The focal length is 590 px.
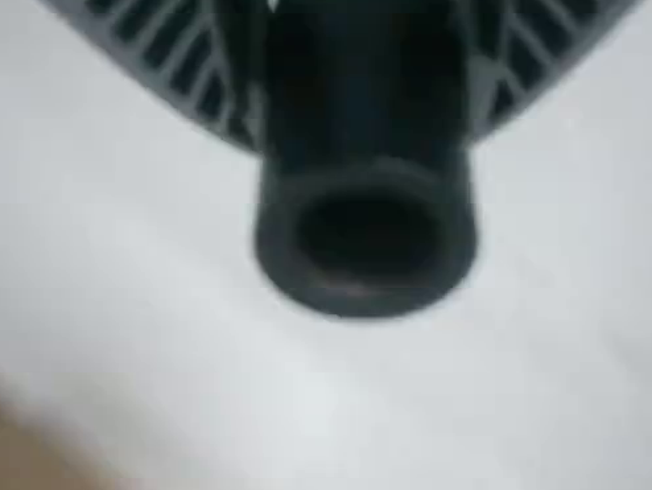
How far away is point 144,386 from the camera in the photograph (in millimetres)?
236

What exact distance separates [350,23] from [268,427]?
7.91 inches

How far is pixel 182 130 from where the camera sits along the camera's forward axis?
23.2cm

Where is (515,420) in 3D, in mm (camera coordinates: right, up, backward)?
(78, -72, -247)

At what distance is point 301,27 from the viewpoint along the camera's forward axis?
71 mm

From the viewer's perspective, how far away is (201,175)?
0.233m

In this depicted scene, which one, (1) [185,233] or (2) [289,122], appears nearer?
(2) [289,122]

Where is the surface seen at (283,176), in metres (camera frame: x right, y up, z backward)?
(-0.005, 0.007, -0.063)

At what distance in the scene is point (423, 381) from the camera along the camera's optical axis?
24.4 centimetres

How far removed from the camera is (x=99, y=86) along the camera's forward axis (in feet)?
0.750

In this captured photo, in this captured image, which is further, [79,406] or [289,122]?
[79,406]

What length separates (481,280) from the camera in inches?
9.58

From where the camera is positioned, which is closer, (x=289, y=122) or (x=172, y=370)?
(x=289, y=122)

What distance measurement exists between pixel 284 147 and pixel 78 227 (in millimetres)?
190

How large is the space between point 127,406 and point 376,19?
0.208m

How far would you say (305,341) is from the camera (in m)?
0.240

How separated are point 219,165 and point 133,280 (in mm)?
56

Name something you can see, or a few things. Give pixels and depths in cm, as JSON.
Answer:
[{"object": "black sleeve", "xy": [366, 239], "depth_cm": 7.2}]
